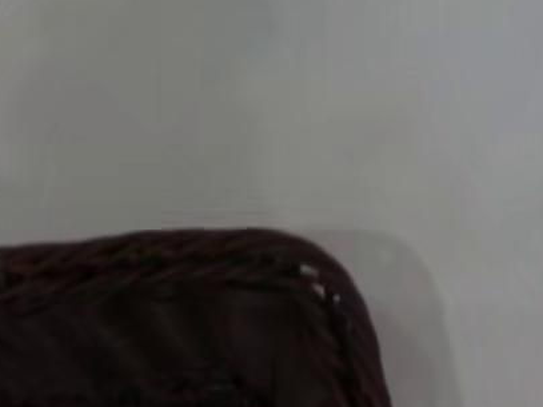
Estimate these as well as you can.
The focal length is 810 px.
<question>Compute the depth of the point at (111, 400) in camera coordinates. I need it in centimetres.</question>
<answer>32.2cm</answer>
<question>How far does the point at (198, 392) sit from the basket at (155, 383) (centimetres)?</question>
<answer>1.7cm</answer>
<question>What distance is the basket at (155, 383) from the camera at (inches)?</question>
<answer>12.6in</answer>
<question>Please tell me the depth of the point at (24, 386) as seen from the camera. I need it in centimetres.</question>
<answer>31.6cm</answer>
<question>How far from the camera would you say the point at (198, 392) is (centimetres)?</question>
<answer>32.1cm</answer>
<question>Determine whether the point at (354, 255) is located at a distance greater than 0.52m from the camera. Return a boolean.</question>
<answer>false</answer>
